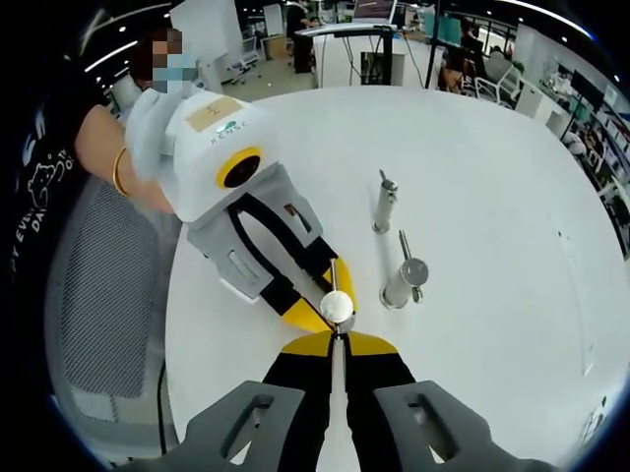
Operator: Ranking pixel (273, 203) and pixel (180, 304) by distance from the camera, which comes out farther? Tell me briefly.
Robot: Of pixel (273, 203) and pixel (180, 304), the one sitting further away is pixel (180, 304).
Operator: Give me the direct distance from pixel (273, 203) to pixel (180, 304). Tell me briefly.
Robot: Between pixel (273, 203) and pixel (180, 304), the distance is 166 millimeters.
Operator: What is the Euclidean distance between pixel (221, 272) and pixel (288, 134)? Tell me briefly.
Robot: As the crow flies, pixel (221, 272) to pixel (288, 134) is 277 millimeters.
Operator: Along the viewing direction, how far away is pixel (288, 134)? Tell me briefly.
Robot: Along the camera's viewing axis, pixel (288, 134) is 313 millimeters out.
Operator: Between pixel (290, 72) and pixel (221, 272), which is further from where the shot was taken? Tell me briefly.
Robot: Checking pixel (221, 272) against pixel (290, 72), the farther from the camera turns out to be pixel (290, 72).
